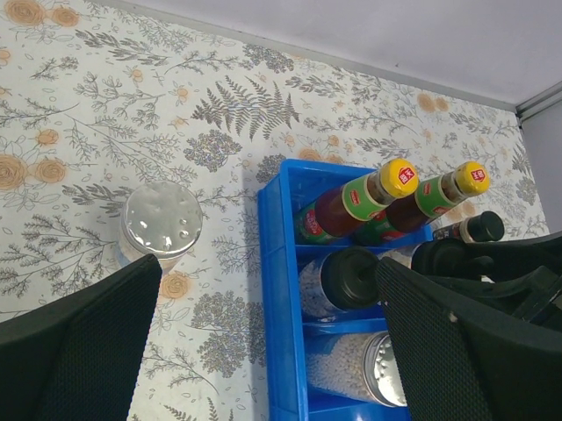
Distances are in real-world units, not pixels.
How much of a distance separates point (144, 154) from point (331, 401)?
340 millimetres

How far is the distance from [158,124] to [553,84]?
784 mm

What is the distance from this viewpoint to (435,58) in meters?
0.664

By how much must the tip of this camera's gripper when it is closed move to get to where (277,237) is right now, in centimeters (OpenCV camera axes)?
(0.1, 0.9, 26.2)

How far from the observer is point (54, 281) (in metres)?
0.358

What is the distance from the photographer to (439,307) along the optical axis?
0.094 metres

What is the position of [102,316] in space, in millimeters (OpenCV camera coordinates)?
(-46, 27, 97)

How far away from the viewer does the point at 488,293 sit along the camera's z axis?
272 millimetres

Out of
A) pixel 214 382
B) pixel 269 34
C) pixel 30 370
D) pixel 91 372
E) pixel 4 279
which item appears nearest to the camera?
pixel 30 370

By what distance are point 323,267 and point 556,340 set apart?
0.985 feet

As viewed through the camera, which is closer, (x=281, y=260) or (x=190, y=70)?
(x=281, y=260)

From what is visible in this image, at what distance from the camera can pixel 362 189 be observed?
343 mm

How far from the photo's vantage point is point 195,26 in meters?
0.526

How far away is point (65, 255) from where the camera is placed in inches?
14.51

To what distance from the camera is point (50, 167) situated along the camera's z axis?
0.389m

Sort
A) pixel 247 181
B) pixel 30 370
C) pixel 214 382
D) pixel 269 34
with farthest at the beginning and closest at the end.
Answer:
pixel 269 34
pixel 247 181
pixel 214 382
pixel 30 370

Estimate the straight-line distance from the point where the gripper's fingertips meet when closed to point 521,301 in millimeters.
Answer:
197

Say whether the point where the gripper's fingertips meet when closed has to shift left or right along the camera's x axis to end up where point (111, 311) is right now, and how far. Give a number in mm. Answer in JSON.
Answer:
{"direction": "left", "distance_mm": 42}

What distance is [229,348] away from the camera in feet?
1.330

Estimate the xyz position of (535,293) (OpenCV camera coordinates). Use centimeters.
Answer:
(16.2, 5.3, 24.1)

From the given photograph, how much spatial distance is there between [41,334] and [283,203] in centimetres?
32.6

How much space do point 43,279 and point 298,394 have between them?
10.35 inches

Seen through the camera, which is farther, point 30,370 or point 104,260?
point 104,260

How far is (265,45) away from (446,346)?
1.832 ft

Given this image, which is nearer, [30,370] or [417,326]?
[30,370]

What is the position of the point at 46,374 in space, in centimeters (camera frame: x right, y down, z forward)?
(-4.6, 3.2, 7.2)

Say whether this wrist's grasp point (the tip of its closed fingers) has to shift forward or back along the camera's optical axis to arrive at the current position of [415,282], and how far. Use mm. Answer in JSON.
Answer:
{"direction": "back", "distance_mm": 36}
